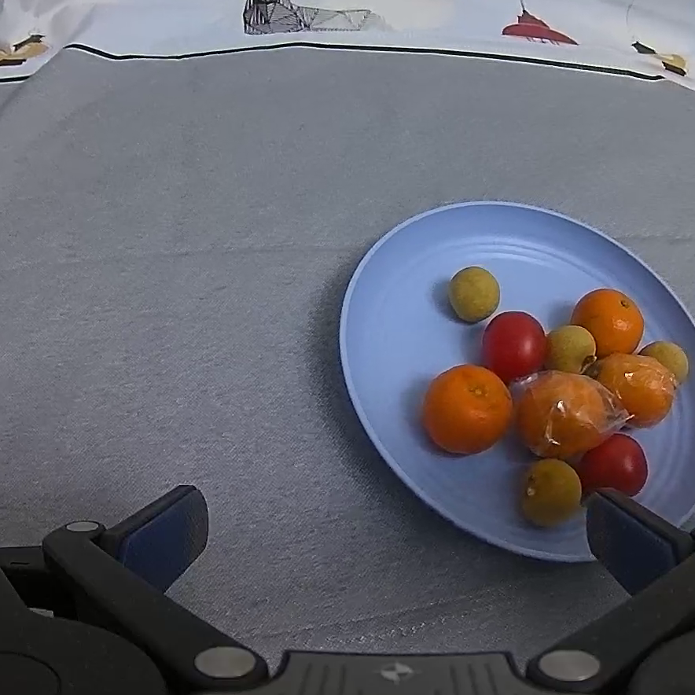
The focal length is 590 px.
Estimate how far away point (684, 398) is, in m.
0.284
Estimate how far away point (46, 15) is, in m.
0.403
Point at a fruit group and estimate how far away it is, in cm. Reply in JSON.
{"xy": [466, 409], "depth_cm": 23.9}
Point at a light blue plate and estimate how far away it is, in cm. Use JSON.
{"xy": [401, 334], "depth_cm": 28.1}
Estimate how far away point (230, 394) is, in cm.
25.2
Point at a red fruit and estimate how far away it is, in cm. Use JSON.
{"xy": [515, 341], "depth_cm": 26.9}
